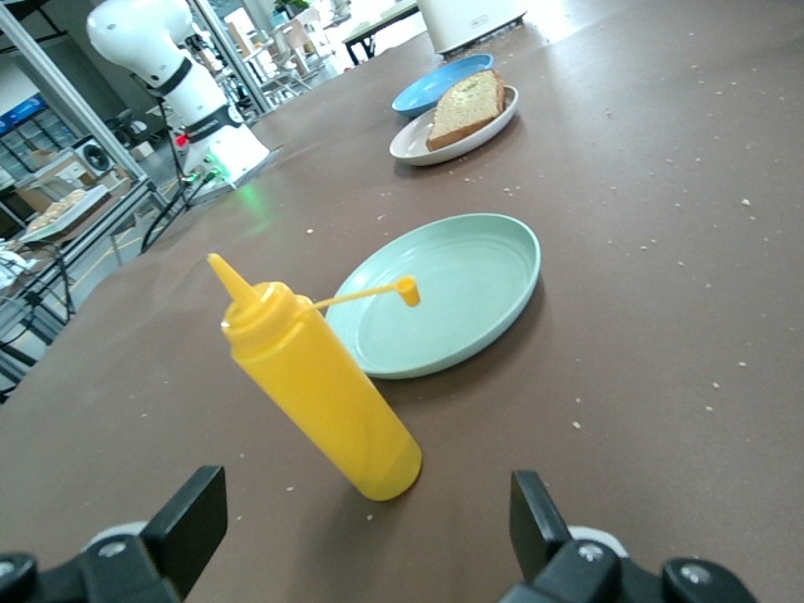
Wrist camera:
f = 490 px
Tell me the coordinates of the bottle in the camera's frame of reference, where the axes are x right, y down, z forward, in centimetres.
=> -5.6, 2.0, 22.7
